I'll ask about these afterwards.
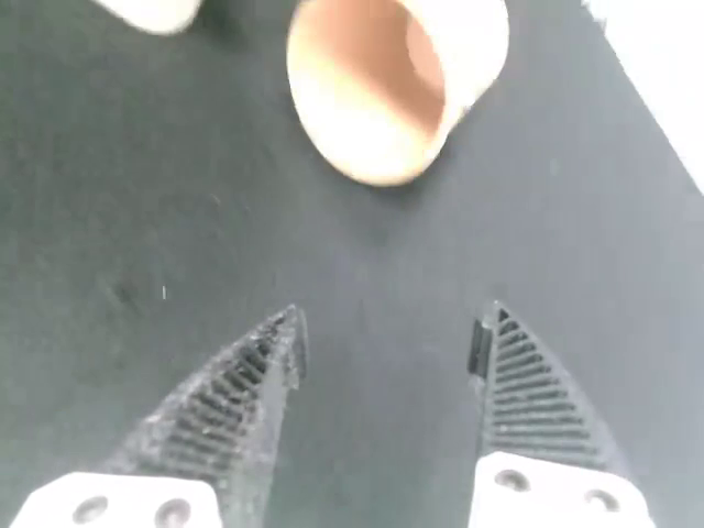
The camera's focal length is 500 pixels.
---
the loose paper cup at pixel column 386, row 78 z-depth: 0.235 metres.
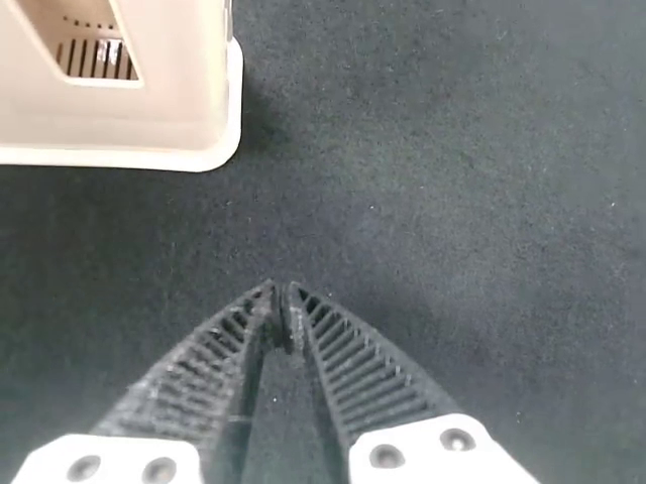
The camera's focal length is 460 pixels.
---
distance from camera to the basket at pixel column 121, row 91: 0.134 metres.
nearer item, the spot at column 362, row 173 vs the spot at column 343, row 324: The spot at column 343, row 324.
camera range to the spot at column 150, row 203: 0.175 metres.
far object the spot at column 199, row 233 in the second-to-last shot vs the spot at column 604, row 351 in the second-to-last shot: The spot at column 604, row 351 in the second-to-last shot.
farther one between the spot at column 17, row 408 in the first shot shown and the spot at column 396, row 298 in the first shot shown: The spot at column 396, row 298 in the first shot shown.
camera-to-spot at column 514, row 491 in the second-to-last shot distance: 0.077 metres.
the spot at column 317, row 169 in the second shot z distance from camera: 0.188 metres.
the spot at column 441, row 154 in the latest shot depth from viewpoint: 0.198 metres.
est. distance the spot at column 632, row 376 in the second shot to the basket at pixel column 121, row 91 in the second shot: 0.213 metres.
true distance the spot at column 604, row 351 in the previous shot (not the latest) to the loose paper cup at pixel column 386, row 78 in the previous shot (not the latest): 0.231 metres.
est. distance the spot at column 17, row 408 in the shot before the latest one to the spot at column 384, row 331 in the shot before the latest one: 0.143 metres.
